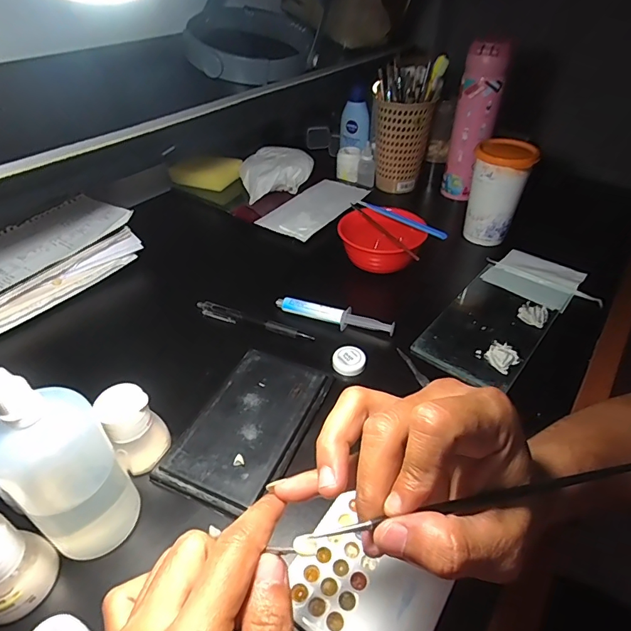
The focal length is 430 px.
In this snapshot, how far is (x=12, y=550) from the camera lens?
260 mm

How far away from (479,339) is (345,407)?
289mm

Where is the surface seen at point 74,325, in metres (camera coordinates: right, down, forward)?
(-0.299, 0.013, 0.538)

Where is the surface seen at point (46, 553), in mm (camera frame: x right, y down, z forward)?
(-181, 160, 290)

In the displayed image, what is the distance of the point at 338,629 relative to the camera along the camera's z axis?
261 millimetres

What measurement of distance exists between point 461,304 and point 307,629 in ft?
1.158

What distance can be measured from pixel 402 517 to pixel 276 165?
0.602 meters

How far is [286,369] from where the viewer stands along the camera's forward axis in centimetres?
42.2

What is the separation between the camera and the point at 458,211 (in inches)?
28.58

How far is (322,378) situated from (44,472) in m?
0.231

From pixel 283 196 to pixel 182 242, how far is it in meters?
0.239

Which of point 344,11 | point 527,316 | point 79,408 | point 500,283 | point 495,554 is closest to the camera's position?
point 495,554

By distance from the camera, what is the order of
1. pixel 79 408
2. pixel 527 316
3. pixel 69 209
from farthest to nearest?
1. pixel 69 209
2. pixel 527 316
3. pixel 79 408

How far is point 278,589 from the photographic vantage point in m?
0.185

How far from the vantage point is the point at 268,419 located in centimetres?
37.3

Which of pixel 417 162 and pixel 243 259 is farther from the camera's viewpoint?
pixel 243 259

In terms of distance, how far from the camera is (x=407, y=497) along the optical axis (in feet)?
0.603

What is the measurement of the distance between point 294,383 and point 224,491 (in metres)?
0.116

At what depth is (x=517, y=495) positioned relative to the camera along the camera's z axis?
19.9 centimetres

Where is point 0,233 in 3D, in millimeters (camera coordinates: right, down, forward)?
(-417, -109, 574)

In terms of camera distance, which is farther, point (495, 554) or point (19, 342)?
point (19, 342)

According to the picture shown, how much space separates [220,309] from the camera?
0.496m

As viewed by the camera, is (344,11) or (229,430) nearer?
(229,430)
